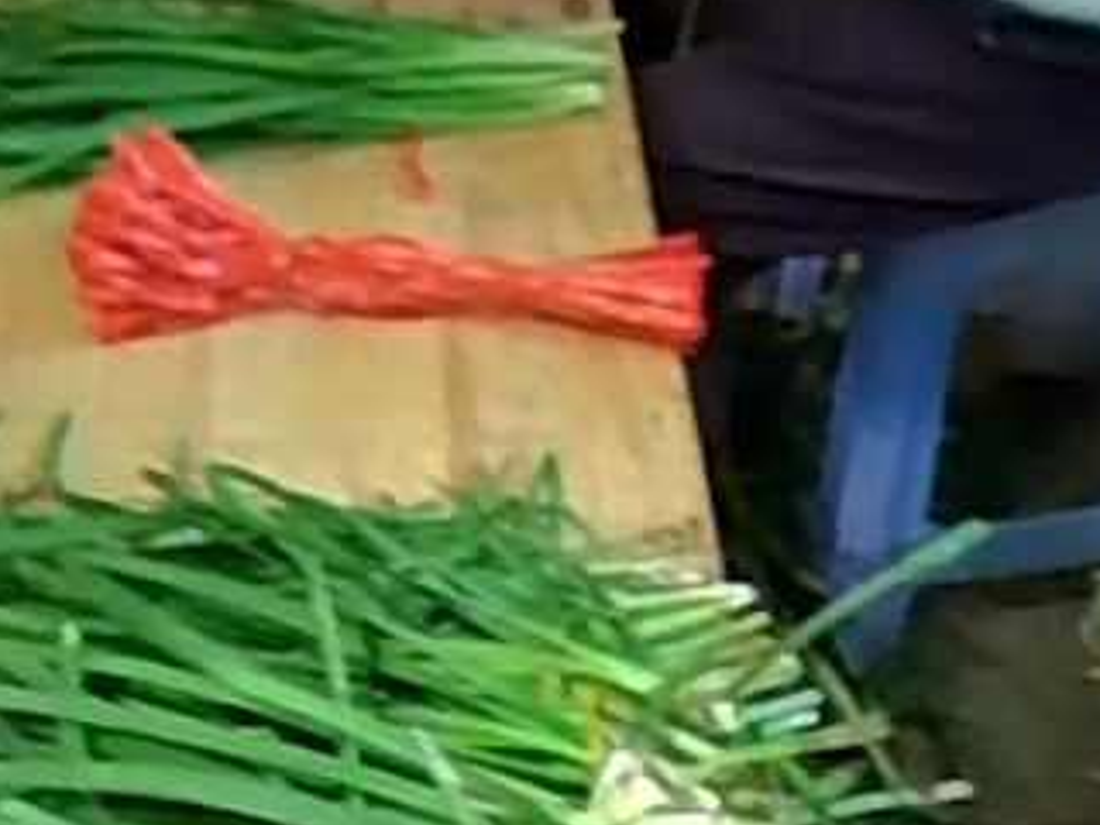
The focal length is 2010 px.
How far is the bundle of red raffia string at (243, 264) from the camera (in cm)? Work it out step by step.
Edge pixels: (64, 244), (705, 252)
Physical size ≈ 32.6 cm
Size in pixels = √((705 − 64)² + (252 − 244)²) = 641 px
Depth = focal length × physical size / size in pixels = 2010 × 32.6 / 641 = 102.2 cm
